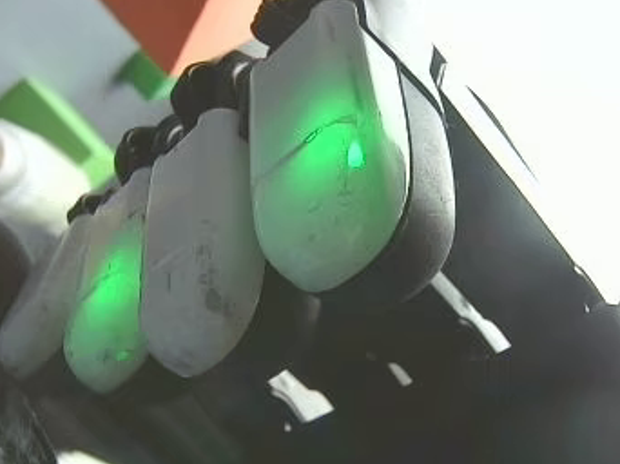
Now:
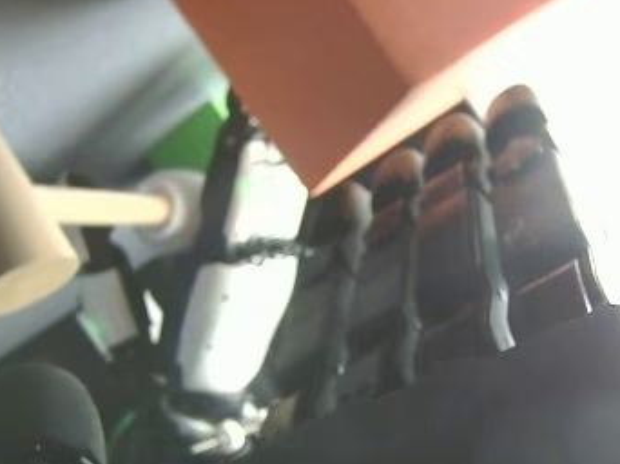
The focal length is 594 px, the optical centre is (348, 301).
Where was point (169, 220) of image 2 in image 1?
out of view
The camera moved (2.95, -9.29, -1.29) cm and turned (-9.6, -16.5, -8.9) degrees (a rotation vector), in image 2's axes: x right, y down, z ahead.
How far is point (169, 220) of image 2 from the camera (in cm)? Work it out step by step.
Same point in image 1: out of view, so can't triangulate
Estimated depth ≈ 32.8 cm
